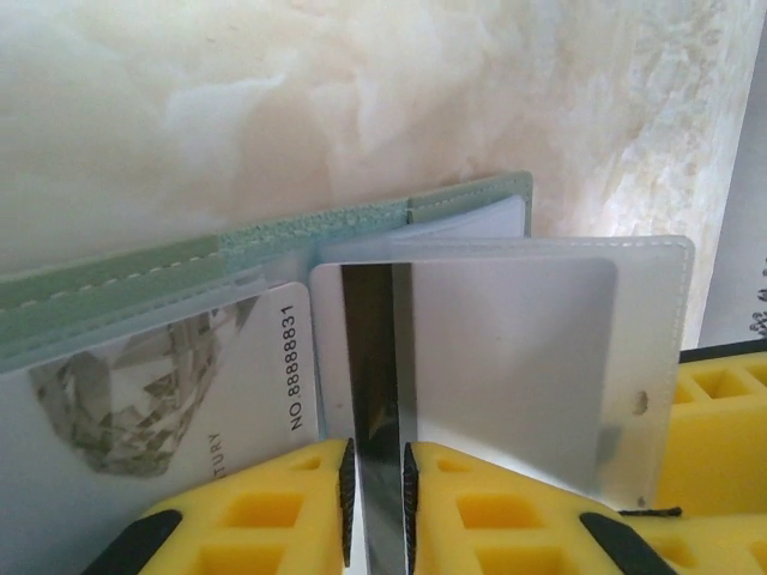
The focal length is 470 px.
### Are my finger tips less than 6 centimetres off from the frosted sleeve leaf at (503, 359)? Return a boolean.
True

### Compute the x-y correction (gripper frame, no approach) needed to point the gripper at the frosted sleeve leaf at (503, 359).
Right 2.3 centimetres, up 2.1 centimetres.

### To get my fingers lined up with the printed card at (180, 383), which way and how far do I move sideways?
Left 3.0 centimetres.

